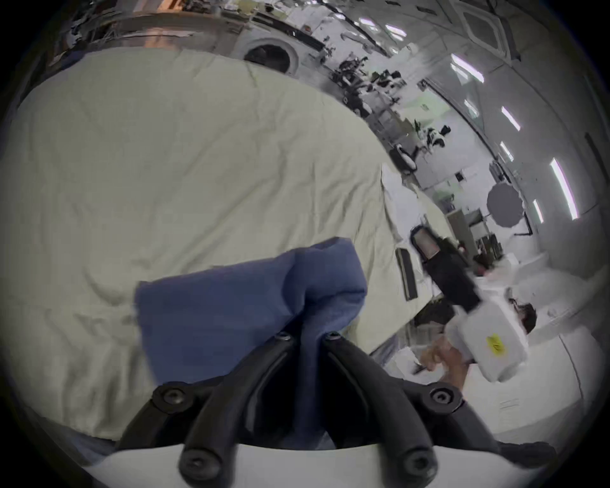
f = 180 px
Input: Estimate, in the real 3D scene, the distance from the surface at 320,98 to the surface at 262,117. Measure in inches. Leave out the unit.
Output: 20.5
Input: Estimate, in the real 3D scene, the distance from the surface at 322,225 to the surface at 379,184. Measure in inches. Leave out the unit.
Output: 15.4
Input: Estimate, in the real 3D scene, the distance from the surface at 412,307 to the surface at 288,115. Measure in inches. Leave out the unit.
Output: 26.3
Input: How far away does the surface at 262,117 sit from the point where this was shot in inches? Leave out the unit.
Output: 14.6
